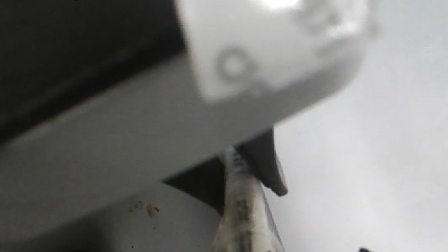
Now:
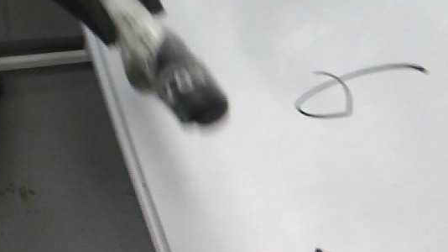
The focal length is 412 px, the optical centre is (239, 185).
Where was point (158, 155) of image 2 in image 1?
[287, 200]
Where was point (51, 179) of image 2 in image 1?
[173, 196]
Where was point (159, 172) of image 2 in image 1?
[288, 217]
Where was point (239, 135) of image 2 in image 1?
[378, 186]
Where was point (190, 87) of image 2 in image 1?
moved
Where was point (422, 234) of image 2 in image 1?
out of view
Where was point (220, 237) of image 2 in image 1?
out of view
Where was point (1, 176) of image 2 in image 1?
[131, 194]
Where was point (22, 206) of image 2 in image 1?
[148, 221]
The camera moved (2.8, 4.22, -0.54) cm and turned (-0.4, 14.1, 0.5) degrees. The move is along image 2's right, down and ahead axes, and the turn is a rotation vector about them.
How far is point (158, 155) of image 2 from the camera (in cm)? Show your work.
Same point in image 1: (287, 200)
Lens distortion: small
With the camera's turn undone = (287, 200) rotated by (0.4, -14.1, -0.5) degrees = (185, 197)
Shift in y = 197 − 155 = 42 px
Pixels from centre = 197 − 185 = 12 px
Depth = (focal length × move down − pixels from centre × move ahead) / shift = (412 × 4.22 − 12 × (-0.54)) / 42 = (1738.64 − (-6.48)) / 42 = 1745.12 / 42 = 41.6 cm
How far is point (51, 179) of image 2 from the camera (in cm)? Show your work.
Same point in image 1: (173, 196)
Lens distortion: small
With the camera's turn undone = (173, 196) rotated by (0.4, -14.1, -0.5) degrees = (63, 195)
Shift in y = 195 − 179 = 16 px
Pixels from centre = 195 − 185 = 10 px
Depth = (focal length × move down − pixels from centre × move ahead) / shift = (412 × 4.22 − 10 × (-0.54)) / 16 = (1738.64 − (-5.4)) / 16 = 1744.04 / 16 = 109.0 cm
